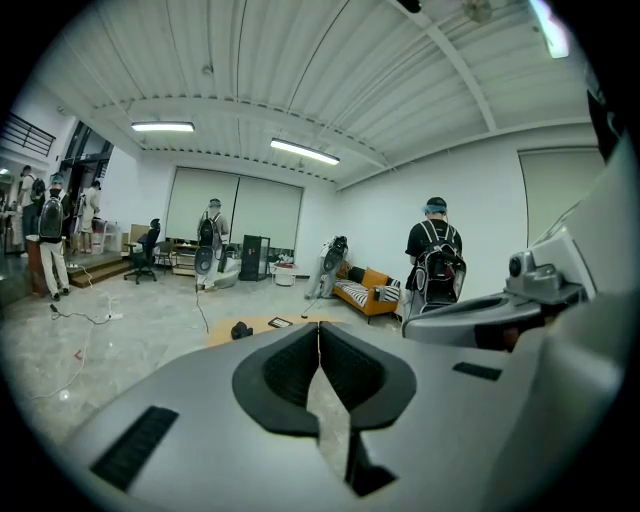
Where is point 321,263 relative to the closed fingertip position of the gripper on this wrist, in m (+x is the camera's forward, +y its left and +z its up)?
(2.544, -0.058, -0.148)

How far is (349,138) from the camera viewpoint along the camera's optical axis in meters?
2.092

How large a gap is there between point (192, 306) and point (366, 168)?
4062 millimetres

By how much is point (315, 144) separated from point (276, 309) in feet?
9.572

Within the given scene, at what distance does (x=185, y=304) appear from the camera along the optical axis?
1635 mm

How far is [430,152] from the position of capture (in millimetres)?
1707

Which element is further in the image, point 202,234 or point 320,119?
point 202,234

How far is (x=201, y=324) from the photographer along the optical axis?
136.4 cm

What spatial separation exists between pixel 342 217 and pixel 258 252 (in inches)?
91.94

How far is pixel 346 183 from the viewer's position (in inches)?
146.94

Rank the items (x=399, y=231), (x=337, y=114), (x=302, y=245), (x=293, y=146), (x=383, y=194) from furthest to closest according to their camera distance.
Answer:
(x=302, y=245) → (x=383, y=194) → (x=399, y=231) → (x=293, y=146) → (x=337, y=114)

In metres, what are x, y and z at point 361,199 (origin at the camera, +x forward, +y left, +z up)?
(3.369, -1.027, 1.240)

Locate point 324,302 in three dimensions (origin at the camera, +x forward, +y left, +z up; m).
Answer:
(2.653, -0.122, -0.915)

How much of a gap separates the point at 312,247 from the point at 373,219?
1854mm

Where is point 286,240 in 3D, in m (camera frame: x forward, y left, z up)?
(4.111, 0.864, 0.322)

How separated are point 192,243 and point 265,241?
1827mm

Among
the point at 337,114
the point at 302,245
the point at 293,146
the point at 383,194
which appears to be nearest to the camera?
the point at 337,114

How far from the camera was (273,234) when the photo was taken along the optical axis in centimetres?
394.0

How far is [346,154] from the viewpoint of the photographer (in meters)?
2.640

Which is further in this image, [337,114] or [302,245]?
[302,245]

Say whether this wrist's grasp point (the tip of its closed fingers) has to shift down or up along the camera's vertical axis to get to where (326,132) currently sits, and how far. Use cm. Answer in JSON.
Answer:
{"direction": "up", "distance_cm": 185.3}

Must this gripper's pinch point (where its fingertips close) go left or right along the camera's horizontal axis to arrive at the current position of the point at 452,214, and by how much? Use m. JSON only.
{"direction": "right", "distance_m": 1.819}

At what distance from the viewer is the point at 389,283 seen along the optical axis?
235.4 cm

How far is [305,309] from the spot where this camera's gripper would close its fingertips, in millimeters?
2342

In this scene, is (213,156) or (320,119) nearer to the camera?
(320,119)

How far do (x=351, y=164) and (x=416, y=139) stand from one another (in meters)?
1.478

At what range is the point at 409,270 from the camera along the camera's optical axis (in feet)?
7.102
